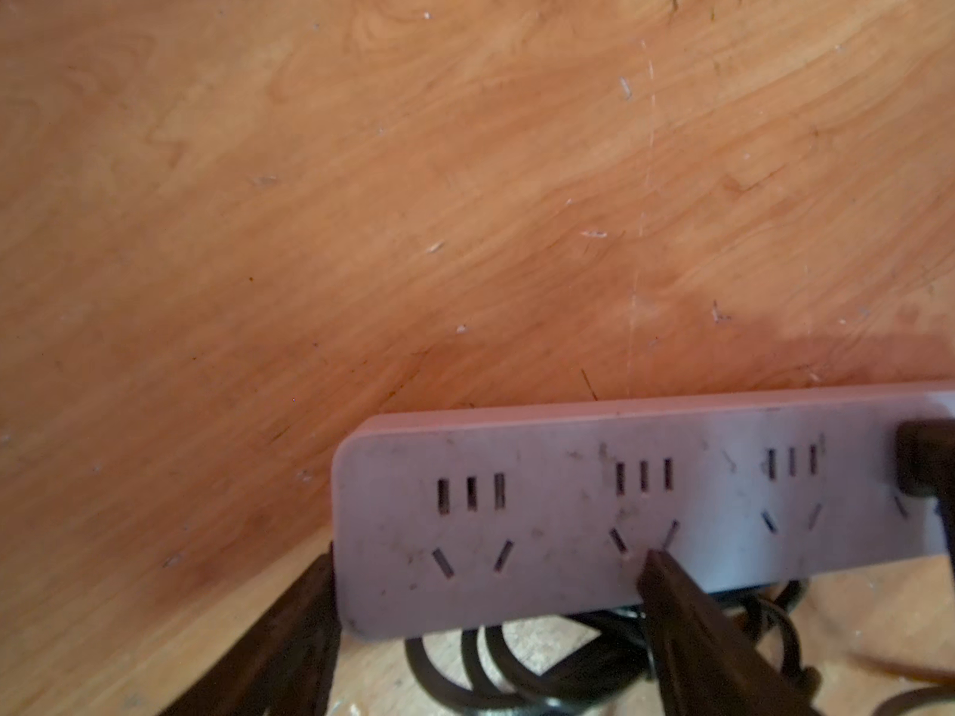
Gripper-to-white power strip at [501, 513] alignment offset, please. -> Right: 2 mm / up: 18 mm.
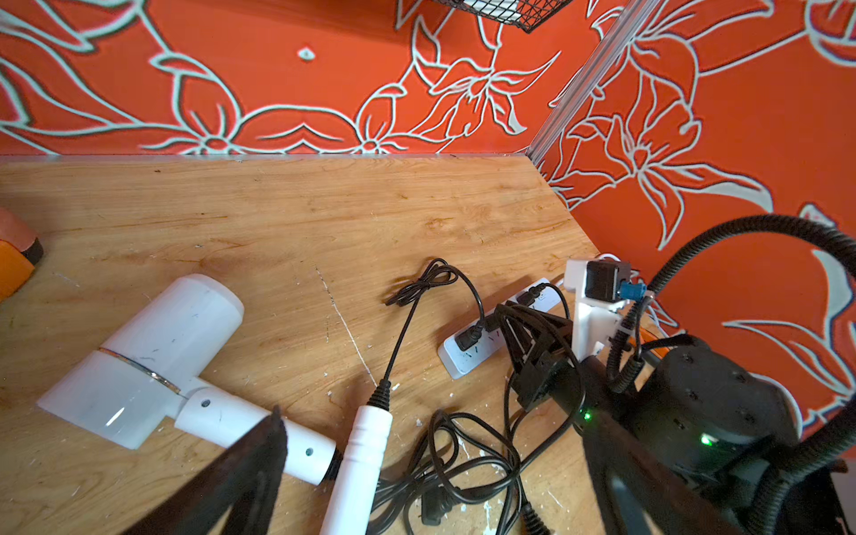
Gripper-to-black plug at [438, 502] alignment offset, please. -> Right: 5 mm / down: 227 mm.
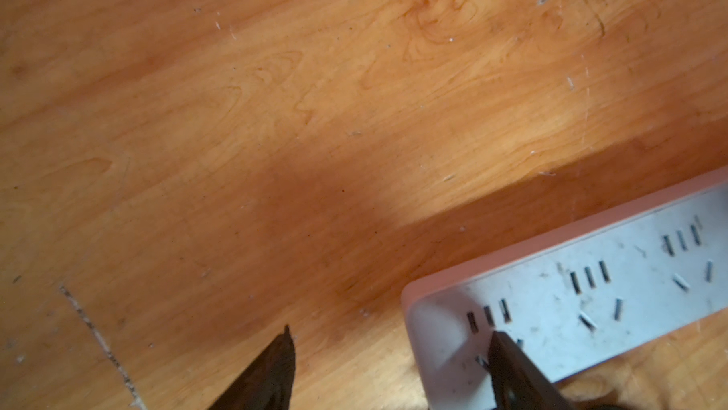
Gripper-to-white power strip at [589, 289] alignment offset, please. -> Right: 74 mm / up: 13 mm.
